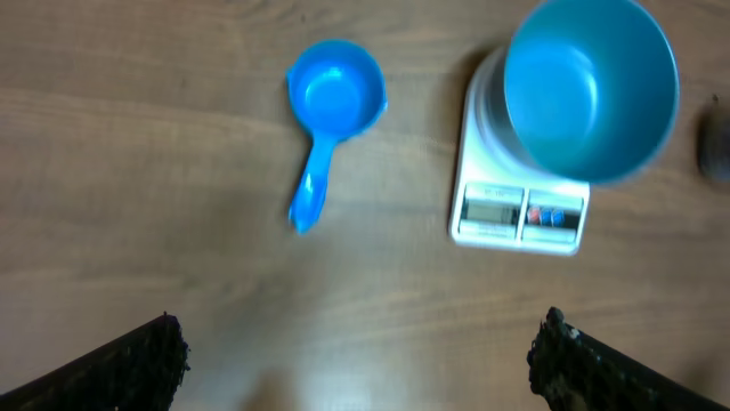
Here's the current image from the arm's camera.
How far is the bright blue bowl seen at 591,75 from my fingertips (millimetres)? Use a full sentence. Right now, the bright blue bowl seen at 591,75 is 408 millimetres from the gripper tips.
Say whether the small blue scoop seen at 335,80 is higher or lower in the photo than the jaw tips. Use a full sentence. In the photo, the small blue scoop seen at 335,80 appears higher than the jaw tips.
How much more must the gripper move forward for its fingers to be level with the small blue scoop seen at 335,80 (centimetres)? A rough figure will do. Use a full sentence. Along the gripper's pointing direction, the small blue scoop seen at 335,80 lies ahead of the fingertips by 31 centimetres.
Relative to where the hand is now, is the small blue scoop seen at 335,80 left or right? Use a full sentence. To reach the small blue scoop seen at 335,80, the hand has to go left.
